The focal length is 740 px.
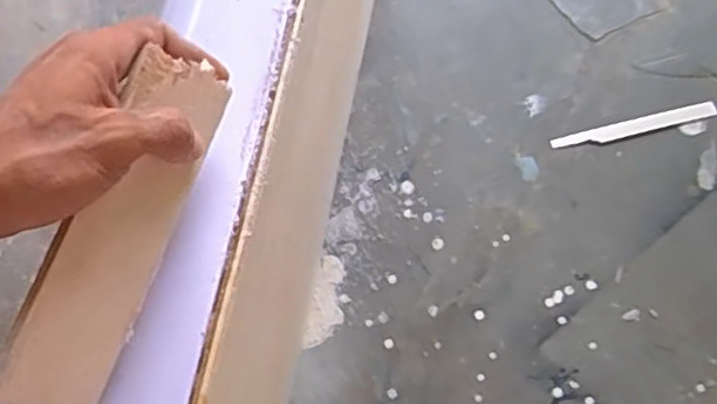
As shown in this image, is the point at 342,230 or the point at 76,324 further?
the point at 342,230

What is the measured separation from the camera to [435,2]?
1.16 meters

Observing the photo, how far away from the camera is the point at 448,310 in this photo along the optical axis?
1001 mm

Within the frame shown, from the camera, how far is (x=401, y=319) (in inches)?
39.37

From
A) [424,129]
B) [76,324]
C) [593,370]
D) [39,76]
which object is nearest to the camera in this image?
[39,76]

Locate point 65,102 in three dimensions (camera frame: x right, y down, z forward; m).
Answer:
(-0.121, -0.041, 0.306)

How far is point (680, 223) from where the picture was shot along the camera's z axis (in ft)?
3.41

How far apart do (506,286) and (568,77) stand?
33.7 cm

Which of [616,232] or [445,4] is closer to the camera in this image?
[616,232]

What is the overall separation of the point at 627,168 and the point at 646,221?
0.08 metres

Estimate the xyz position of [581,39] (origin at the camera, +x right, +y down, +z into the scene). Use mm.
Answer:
(340, -248, 1137)

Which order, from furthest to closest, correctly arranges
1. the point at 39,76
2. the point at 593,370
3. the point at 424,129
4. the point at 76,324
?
the point at 424,129
the point at 593,370
the point at 76,324
the point at 39,76

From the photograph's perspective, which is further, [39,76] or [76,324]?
[76,324]

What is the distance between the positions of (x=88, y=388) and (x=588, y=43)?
97.4 centimetres

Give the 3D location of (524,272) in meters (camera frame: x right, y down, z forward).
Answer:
(0.226, 0.096, 1.016)

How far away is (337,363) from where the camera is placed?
97.9 cm

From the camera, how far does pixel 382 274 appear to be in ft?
3.34

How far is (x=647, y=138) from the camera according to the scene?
1.08 m

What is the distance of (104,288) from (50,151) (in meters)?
0.08

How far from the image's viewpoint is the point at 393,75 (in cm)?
110.9

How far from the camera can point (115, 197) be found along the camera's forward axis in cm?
35.1

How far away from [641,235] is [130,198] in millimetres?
841

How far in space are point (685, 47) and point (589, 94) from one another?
0.17 m
